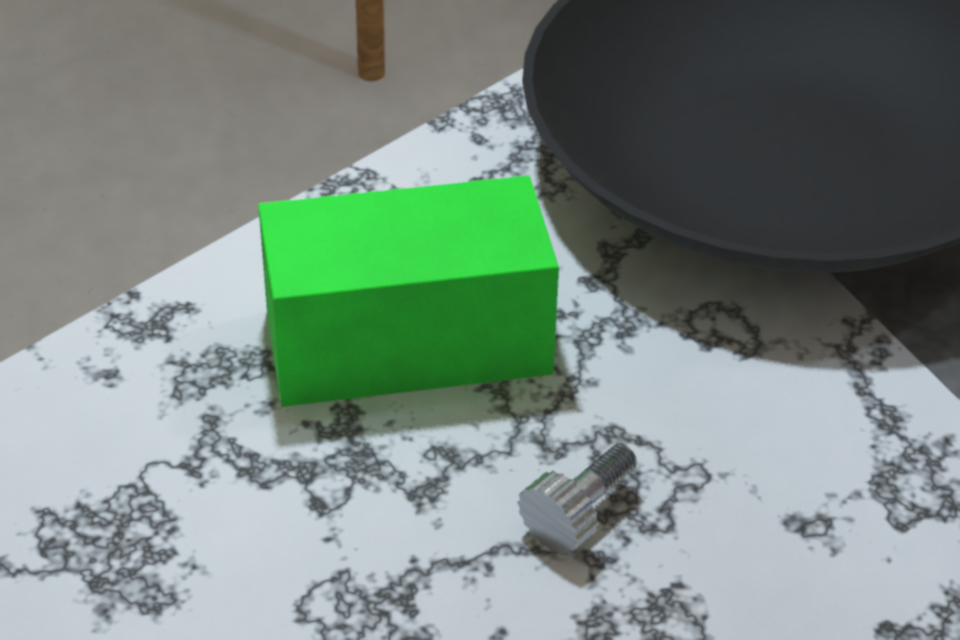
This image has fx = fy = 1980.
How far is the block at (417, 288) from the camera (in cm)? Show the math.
Real size ≈ 7.4 cm
Edge pixels: (266, 305), (558, 273)
Apparent size = √((558 - 266)² + (305 - 273)²) = 294 px
Depth = focal length · real size / apparent size = 1980 · 7.4 / 294 = 49.8 cm
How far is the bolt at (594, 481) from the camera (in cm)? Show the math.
Real size ≈ 3.3 cm
Edge pixels: (531, 534), (632, 451)
Apparent size = √((632 - 531)² + (534 - 451)²) = 131 px
Depth = focal length · real size / apparent size = 1980 · 3.3 / 131 = 49.9 cm
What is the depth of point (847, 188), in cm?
58.0
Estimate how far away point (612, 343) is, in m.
0.537
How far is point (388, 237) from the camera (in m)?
0.508
